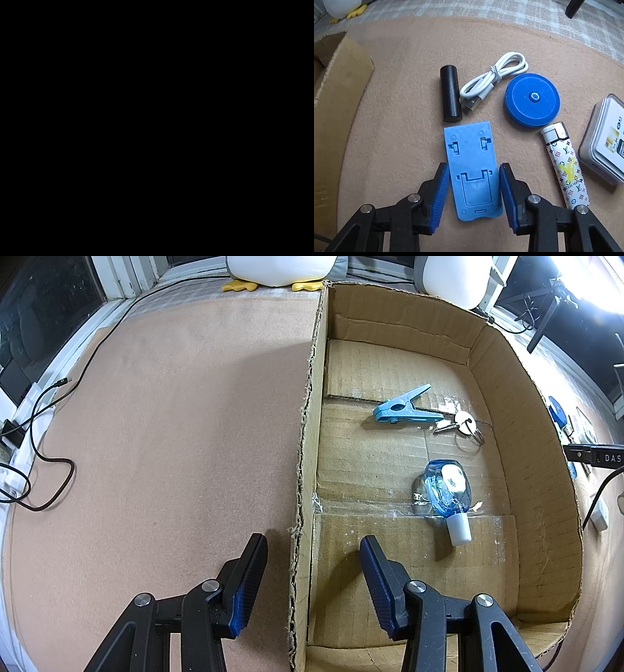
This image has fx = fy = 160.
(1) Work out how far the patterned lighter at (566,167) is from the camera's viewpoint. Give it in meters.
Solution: ~0.117m.
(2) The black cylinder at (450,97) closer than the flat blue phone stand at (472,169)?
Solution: Nope.
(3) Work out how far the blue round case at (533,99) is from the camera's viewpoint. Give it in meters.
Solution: ~0.131m.
